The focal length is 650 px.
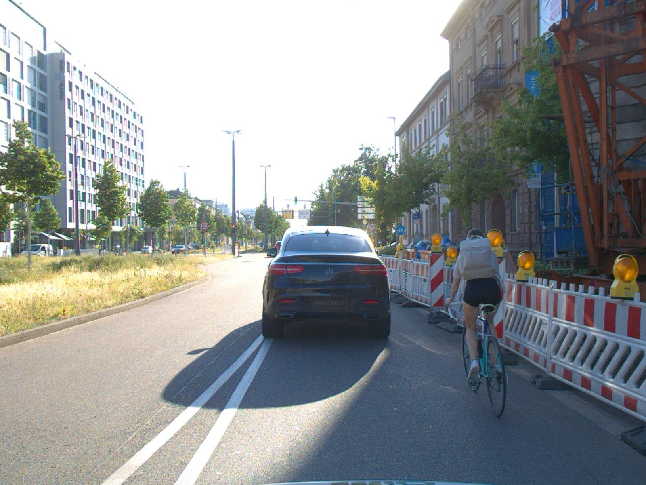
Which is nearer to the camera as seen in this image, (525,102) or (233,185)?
(525,102)

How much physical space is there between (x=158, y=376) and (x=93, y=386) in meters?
0.75

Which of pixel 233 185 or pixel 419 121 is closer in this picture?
pixel 419 121

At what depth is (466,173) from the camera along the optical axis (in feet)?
80.4

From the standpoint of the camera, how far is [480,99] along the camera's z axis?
3380cm

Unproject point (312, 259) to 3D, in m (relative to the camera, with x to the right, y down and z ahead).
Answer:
(-0.15, 0.24, 9.37)

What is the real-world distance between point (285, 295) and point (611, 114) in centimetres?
513

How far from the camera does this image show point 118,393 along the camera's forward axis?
21.8 ft

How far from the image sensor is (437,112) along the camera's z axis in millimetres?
48867

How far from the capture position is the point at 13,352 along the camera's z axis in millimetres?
9083

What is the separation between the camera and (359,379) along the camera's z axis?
7.22m

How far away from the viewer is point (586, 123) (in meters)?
8.91

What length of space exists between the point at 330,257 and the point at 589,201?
378 cm

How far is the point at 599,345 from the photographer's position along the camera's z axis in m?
5.93

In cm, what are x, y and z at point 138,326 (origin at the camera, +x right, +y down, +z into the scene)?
(-325, 141, 1162)

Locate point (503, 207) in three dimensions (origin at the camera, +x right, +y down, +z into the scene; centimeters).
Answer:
(965, -179, 3446)

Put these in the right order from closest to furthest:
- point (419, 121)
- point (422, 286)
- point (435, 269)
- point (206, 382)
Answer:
point (206, 382) < point (435, 269) < point (422, 286) < point (419, 121)

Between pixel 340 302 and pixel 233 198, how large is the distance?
5894cm

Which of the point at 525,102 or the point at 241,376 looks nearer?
the point at 241,376

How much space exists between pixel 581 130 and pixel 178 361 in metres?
6.17

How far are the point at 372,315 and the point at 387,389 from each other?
260cm

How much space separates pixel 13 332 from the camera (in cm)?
1013

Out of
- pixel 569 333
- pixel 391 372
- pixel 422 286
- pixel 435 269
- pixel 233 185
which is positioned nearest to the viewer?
pixel 569 333
